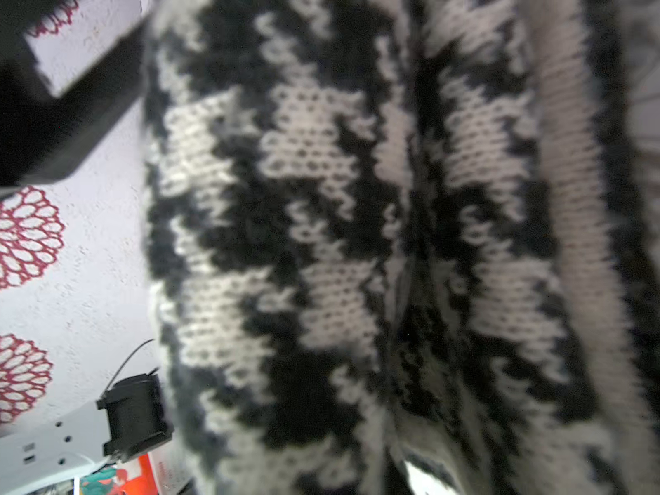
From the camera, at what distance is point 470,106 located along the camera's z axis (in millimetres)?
58

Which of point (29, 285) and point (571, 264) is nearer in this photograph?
point (571, 264)

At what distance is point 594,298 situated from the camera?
0.205 feet

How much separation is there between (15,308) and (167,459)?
0.49 meters

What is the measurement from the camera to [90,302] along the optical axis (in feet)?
1.84

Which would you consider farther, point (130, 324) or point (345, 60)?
point (130, 324)

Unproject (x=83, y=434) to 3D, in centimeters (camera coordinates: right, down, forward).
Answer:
(-27.0, 19.1, 28.8)

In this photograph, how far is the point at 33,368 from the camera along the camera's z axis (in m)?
0.54

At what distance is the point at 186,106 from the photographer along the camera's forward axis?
1.67 inches

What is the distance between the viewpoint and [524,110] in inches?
2.22

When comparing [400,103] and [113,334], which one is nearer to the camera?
[400,103]

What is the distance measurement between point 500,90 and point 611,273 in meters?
0.04

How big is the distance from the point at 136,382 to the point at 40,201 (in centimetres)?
37.2

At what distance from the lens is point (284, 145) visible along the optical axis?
45 mm

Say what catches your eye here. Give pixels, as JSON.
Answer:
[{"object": "scarf", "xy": [350, 234]}]

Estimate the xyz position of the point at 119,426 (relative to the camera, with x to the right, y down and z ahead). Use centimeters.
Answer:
(-24.8, 19.6, 31.2)

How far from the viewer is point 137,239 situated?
1.885 feet

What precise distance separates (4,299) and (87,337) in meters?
0.16
